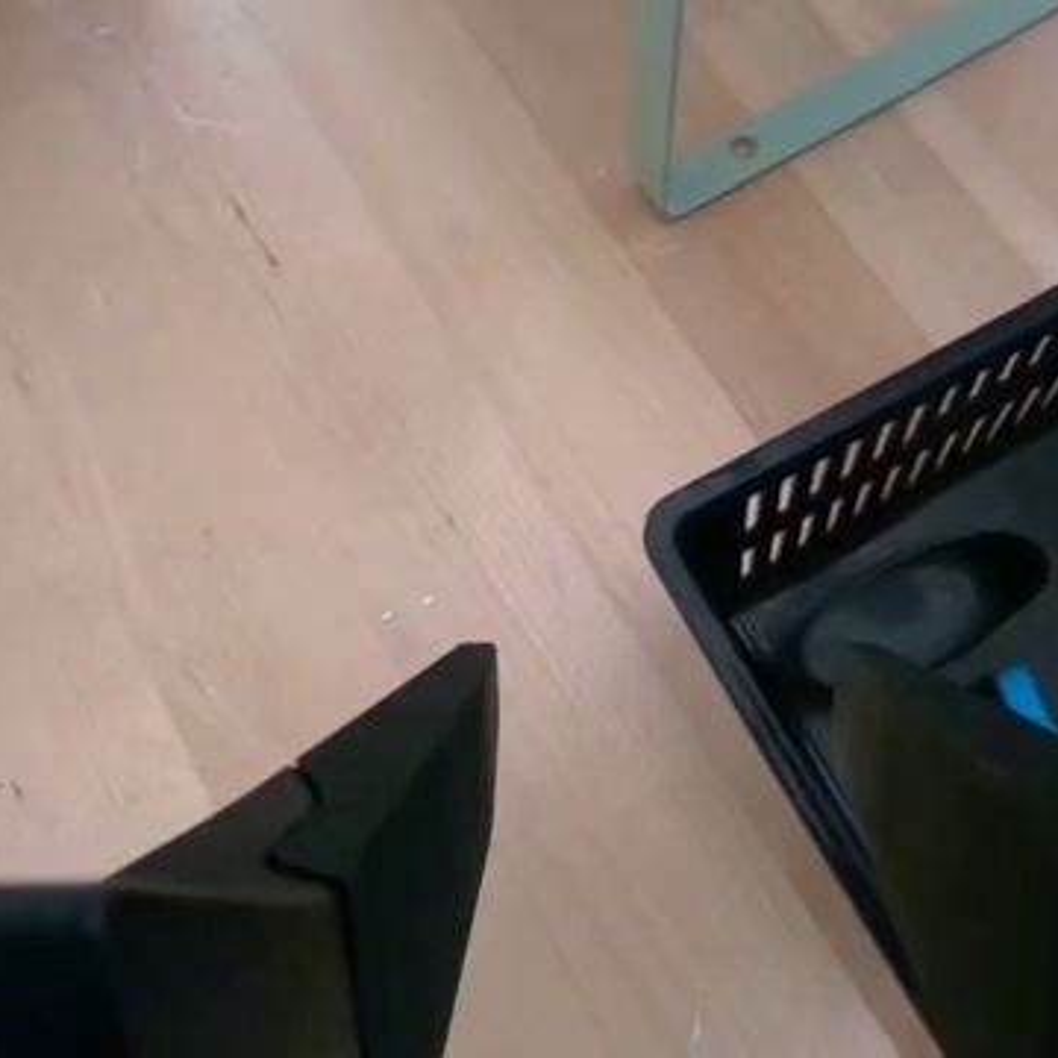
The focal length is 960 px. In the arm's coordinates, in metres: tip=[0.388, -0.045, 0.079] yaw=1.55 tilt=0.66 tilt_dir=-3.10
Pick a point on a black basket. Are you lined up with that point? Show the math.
Black basket: at (947, 486)
Spot straight below the gripper: (662, 747)
Gap right in the picture ≈ 0.064 m
Gap up in the picture ≈ 0.056 m
Picture right, in the arm's axes = (cos(yaw), sin(yaw)) = (cos(1.55), sin(1.55)) = (0.021, 1.000)
Picture up, in the arm's axes = (-sin(yaw), cos(yaw)) = (-1.000, 0.021)
Move = gap right × picture right + gap up × picture up = 0.064 × (0.021, 1.000) + 0.056 × (-1.000, 0.021) = (-0.055, 0.065) m
New position = tip + move = (0.388, -0.045) + (-0.055, 0.065) = (0.333, 0.020) m
Length of the move = √((-0.055)² + 0.065²) = 0.085 m
Lined up (within 0.02 m)? 0.085 ≥ 0.02, so no
